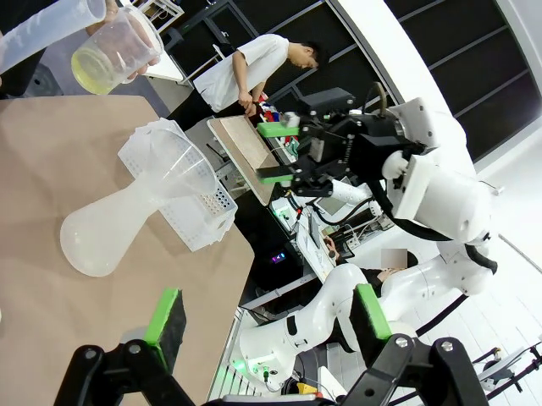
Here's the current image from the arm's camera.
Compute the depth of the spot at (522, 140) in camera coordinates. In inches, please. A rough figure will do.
It's about 142 inches away.
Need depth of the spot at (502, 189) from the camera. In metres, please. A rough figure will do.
It's roughly 3.07 metres from the lens.
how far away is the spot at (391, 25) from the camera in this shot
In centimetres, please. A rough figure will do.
I'd say 347 centimetres.
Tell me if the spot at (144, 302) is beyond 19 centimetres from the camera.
Yes
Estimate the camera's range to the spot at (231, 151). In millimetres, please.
It's roughly 1757 millimetres from the lens.
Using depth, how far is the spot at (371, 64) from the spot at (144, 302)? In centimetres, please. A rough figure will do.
Roughly 440 centimetres.
